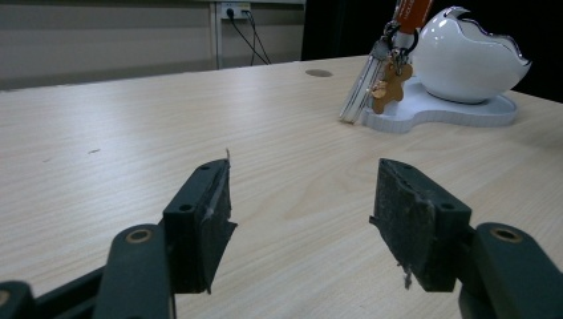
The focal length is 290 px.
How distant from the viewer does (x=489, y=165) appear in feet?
0.882

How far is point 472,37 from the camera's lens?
0.392 meters

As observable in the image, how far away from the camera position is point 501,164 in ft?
0.893

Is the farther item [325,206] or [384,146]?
[384,146]

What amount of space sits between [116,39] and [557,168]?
60.32 inches

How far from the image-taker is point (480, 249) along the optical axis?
6.1cm

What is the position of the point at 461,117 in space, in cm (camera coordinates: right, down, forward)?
(21.5, -5.0, 34.2)

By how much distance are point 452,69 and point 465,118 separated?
61mm

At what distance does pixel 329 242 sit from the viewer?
0.174 meters

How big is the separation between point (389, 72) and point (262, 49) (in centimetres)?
151.7

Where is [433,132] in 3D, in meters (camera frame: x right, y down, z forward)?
(0.172, -0.031, 0.325)

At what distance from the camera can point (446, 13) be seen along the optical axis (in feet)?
1.133

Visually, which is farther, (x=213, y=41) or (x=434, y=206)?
(x=213, y=41)

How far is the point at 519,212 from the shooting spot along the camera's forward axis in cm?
21.2

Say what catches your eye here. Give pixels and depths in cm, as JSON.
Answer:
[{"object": "small brown gingerbread-shaped charm", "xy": [388, 91], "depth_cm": 30.5}]

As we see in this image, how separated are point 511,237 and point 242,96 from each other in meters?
0.351

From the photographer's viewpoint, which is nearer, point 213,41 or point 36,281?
point 36,281

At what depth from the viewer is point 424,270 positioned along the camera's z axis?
0.073 m
